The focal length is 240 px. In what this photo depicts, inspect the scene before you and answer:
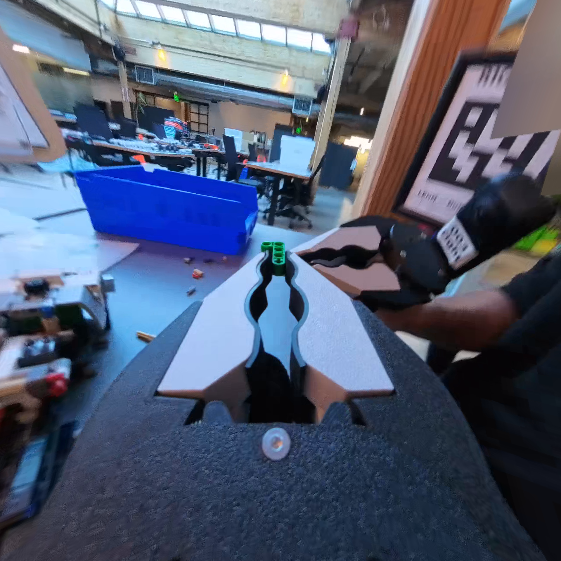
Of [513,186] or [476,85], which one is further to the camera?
[476,85]

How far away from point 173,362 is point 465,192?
0.626 m

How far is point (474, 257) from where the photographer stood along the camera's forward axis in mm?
193

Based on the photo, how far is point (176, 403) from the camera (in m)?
0.061

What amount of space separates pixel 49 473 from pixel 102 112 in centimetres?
439.5

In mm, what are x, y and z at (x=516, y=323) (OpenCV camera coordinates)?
(277, 50, 276)

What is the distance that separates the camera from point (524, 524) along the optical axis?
161mm

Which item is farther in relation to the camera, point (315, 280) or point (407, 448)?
point (315, 280)

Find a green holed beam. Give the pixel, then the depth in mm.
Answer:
(274,254), 139 mm

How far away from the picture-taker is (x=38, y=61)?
492.5 centimetres

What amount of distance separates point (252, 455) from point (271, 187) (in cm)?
402.3

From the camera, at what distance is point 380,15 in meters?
3.875

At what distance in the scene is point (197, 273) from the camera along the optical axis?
0.358m

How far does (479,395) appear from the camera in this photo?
25.9 centimetres

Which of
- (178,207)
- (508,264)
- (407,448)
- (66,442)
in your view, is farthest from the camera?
(508,264)

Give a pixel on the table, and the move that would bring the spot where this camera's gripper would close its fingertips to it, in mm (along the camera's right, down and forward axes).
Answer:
(157,291), offset (-161, 29, 157)

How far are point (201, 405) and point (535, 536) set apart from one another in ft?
0.818

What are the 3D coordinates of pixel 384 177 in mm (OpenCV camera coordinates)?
(312, -311, 710)

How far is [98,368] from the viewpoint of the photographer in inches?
7.85
